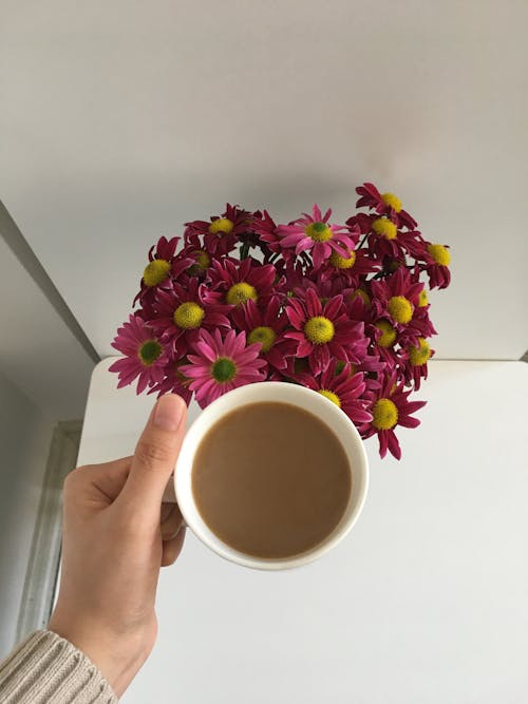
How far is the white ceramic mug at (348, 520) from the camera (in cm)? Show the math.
Opposite edges: (172, 477), (369, 477)
Real size ~ 13.1 cm
Size in pixels = 369 - 172 = 197 px
Focal length ~ 570 px
Depth = focal length * real size / size in pixels = 570 * 13.1 / 197 = 37.9 cm
